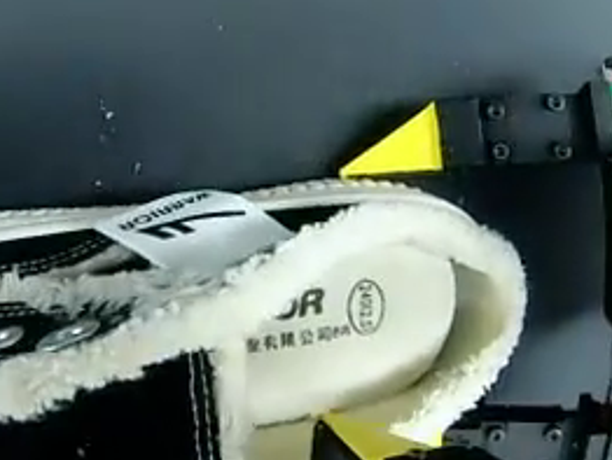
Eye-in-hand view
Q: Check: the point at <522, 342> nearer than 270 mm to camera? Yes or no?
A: Yes.
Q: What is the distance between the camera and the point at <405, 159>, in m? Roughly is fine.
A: Maybe 0.15 m.
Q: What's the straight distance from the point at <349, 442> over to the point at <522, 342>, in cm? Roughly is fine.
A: Around 13 cm.
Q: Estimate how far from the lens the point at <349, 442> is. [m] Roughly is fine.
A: It's 0.09 m away.
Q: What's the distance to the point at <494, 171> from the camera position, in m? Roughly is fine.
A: About 0.18 m from the camera.
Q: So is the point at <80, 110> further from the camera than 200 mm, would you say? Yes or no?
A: No.
